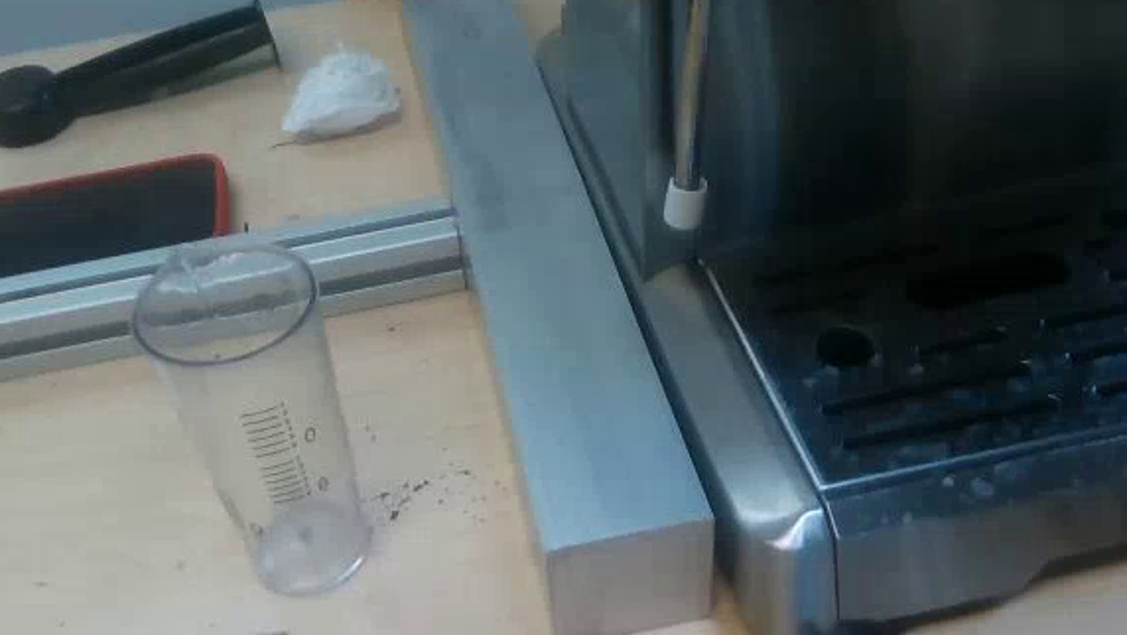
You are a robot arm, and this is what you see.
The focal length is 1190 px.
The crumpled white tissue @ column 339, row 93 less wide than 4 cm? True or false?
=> False
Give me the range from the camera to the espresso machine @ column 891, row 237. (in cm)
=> 41.6 cm from the camera.
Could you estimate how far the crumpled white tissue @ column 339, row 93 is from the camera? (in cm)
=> Looks like 59.0 cm.
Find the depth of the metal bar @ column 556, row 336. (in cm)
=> Looks like 40.2 cm.
